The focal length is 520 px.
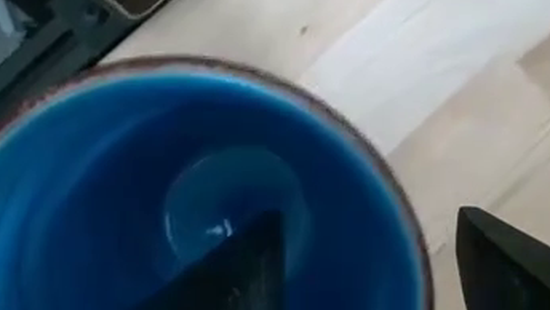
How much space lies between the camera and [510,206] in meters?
0.19

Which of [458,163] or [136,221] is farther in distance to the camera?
[458,163]

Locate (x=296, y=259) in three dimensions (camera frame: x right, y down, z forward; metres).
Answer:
(0.008, 0.035, 0.175)

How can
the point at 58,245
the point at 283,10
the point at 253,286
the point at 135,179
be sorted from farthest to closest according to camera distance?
the point at 283,10
the point at 135,179
the point at 58,245
the point at 253,286

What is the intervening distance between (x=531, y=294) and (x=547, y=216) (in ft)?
0.44

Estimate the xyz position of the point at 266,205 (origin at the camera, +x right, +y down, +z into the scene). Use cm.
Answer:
(-0.2, 1.7, 18.2)

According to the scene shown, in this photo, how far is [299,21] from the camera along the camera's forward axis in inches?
7.27

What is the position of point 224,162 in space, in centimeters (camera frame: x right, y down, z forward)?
(-1.6, 0.2, 17.9)

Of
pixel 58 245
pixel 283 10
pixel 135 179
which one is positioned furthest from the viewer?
pixel 283 10

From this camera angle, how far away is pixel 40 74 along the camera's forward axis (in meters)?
0.19

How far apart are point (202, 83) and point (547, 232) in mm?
158

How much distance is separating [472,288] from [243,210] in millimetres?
100

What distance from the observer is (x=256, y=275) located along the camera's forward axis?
3.03 inches

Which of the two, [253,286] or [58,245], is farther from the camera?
[58,245]

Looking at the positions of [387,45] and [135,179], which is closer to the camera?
[135,179]

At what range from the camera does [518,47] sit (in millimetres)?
184

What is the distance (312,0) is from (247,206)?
0.250 ft

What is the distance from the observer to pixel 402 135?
187mm

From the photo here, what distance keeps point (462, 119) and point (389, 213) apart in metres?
0.11

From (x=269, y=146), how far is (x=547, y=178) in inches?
4.15

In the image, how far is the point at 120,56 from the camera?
187 millimetres

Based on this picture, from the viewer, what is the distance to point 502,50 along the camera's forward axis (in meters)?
0.18

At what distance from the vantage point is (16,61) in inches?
7.36
